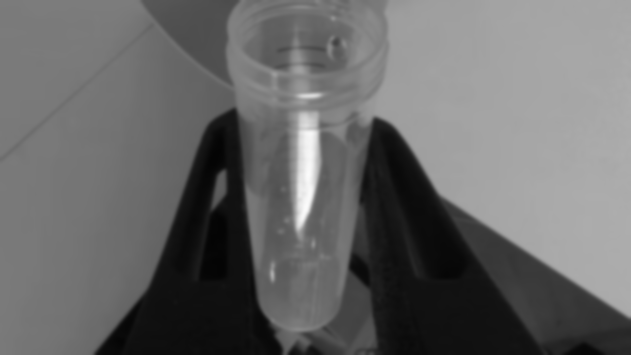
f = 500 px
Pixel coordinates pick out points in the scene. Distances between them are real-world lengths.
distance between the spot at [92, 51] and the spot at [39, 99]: 0.06 m.
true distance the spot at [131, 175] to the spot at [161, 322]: 0.49 m.
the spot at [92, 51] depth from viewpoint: 0.37 m.
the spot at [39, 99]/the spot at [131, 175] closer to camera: The spot at [39, 99].
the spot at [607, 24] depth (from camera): 0.22 m.
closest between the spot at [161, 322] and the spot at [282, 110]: The spot at [161, 322].
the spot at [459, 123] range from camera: 0.32 m.
